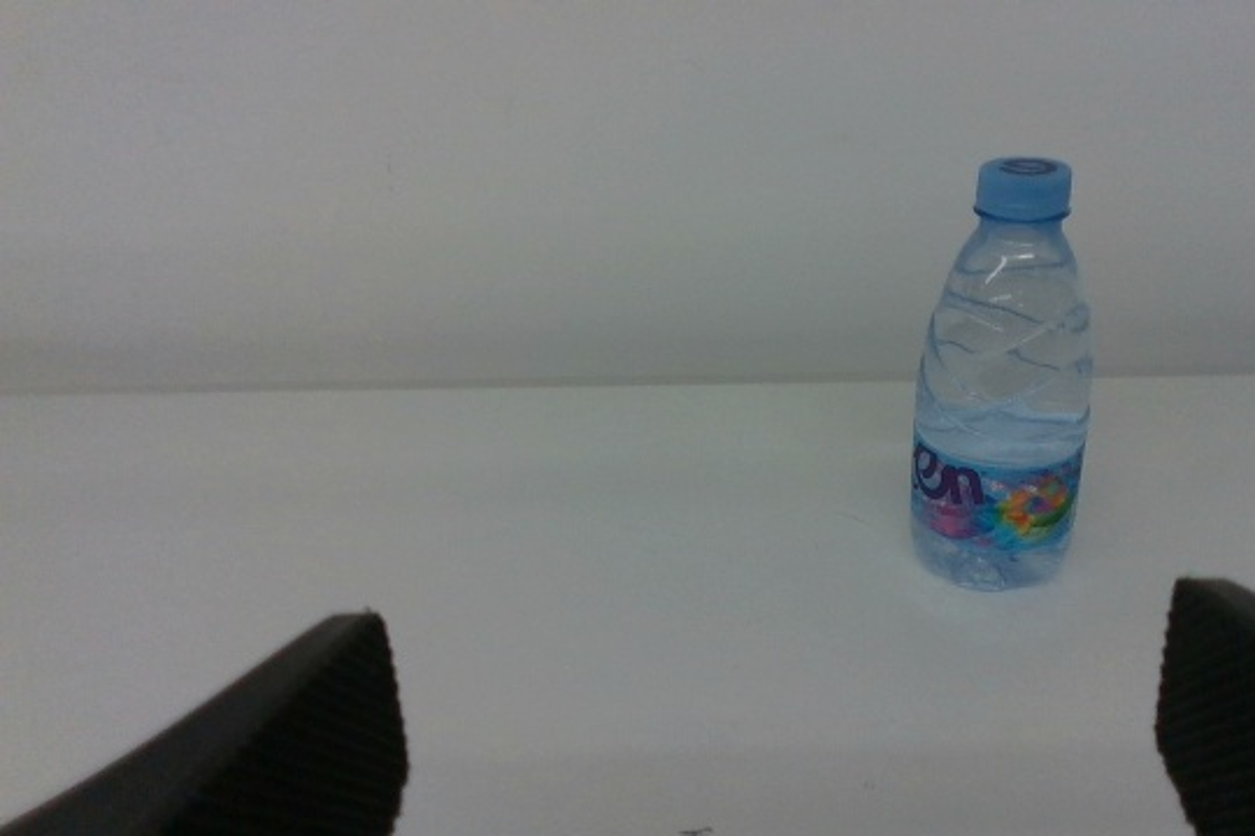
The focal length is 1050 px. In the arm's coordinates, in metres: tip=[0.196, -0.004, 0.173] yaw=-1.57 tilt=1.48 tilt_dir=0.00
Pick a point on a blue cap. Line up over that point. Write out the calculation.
Blue cap: at (1026, 184)
Where the gripper would land: below the image
Gap right in the image: about 0.089 m
Gap up in the image: about 0.264 m
Image right, in the arm's axes = (cos(yaw), sin(yaw)) = (cos(-1.57), sin(-1.57)) = (0.001, -1.000)
Image up, in the arm's axes = (-sin(yaw), cos(yaw)) = (1.000, 0.001)
Move = gap right * image right + gap up * image up = 0.089 * (0.001, -1.000) + 0.264 * (1.000, 0.001) = (0.264, -0.089) m
Target = tip + move = (0.196, -0.004) + (0.264, -0.089) = (0.460, -0.093) m
Distance to move = sqrt(0.264^2 + (-0.089)^2) = 0.279 m
Lined up before moving (within 0.02 m)? 0.279 >= 0.02, so no
